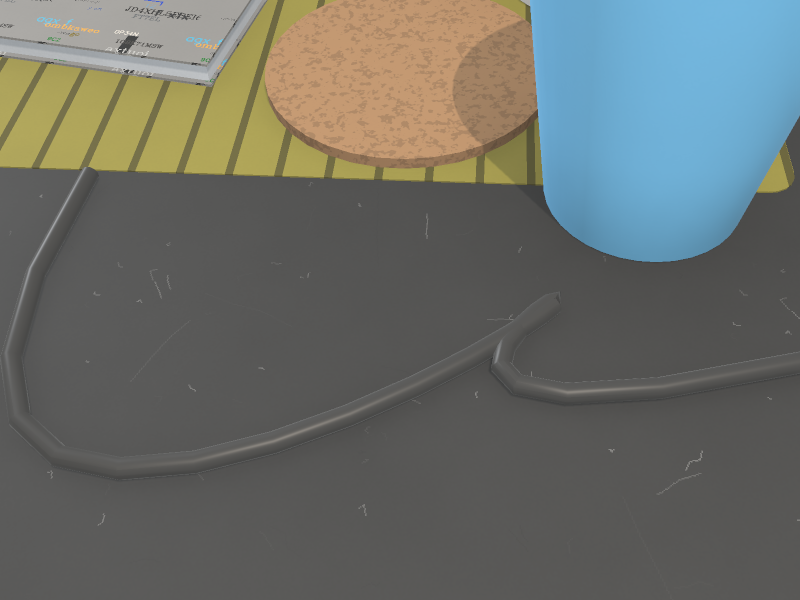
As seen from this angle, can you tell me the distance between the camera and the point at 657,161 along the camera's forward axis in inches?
9.23

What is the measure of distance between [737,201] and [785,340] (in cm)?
3.9

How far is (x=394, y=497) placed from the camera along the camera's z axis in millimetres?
223

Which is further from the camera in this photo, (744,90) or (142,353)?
(142,353)

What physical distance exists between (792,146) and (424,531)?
179 millimetres

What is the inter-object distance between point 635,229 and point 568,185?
22 mm

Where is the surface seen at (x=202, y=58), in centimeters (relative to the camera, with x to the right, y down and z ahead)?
(-6.9, -8.4, 32.5)

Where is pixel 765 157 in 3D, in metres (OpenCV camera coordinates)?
(0.094, -0.037, 0.242)

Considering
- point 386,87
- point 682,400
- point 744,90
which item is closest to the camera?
point 744,90

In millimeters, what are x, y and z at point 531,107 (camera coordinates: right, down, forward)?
(44, -64, 311)

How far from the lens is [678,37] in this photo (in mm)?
202

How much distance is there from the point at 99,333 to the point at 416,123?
0.121m

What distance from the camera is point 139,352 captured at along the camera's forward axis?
25.4 centimetres

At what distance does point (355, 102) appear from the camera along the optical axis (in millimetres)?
315

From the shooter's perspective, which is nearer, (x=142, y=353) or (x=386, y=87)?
(x=142, y=353)

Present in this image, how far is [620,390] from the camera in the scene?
0.235 metres

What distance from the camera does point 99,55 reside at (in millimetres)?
335

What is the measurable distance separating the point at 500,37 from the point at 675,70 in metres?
0.138

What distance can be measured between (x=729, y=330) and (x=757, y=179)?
41 millimetres

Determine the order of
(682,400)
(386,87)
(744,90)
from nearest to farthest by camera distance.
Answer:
1. (744,90)
2. (682,400)
3. (386,87)

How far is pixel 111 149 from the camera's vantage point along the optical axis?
12.18 inches

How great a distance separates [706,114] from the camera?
0.718 ft

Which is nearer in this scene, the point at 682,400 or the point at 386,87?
the point at 682,400
